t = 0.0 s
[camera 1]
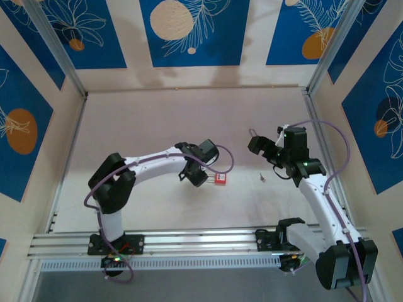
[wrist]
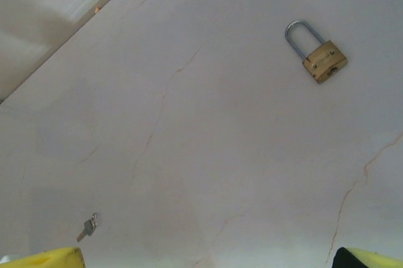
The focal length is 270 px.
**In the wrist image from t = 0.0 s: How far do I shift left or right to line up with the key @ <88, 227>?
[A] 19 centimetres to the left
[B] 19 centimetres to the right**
[A]

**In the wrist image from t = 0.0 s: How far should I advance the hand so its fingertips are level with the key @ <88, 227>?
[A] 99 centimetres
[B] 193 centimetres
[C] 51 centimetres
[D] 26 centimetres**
[D]

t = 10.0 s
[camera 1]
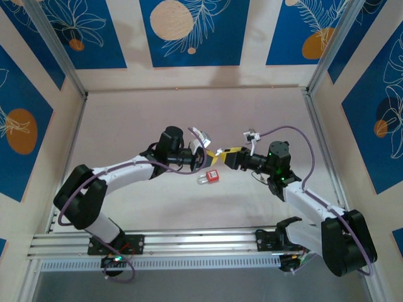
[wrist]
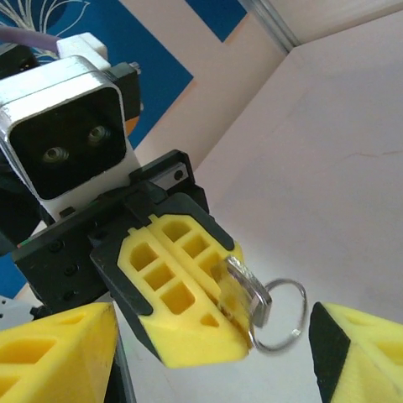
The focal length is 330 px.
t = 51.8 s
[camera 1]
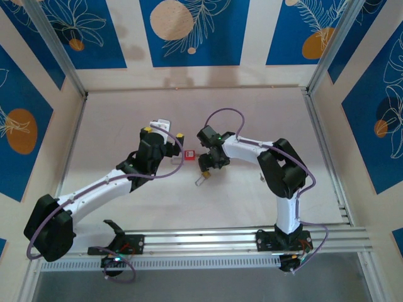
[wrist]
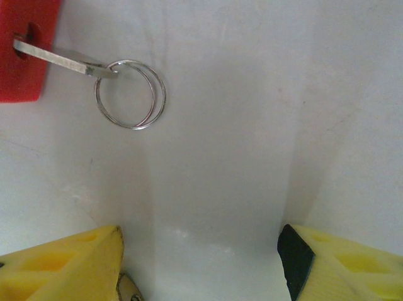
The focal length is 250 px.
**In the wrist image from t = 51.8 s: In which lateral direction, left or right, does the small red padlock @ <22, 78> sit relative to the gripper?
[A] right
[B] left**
[B]

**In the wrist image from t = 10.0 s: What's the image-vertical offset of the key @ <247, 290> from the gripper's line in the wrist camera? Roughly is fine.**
1 centimetre up

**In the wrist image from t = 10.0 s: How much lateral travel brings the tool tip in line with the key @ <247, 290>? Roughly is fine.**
1 centimetre to the right

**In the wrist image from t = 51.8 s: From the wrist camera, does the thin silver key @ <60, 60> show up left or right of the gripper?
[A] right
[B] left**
[B]

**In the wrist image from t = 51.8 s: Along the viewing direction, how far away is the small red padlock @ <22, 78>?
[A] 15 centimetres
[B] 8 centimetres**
[B]

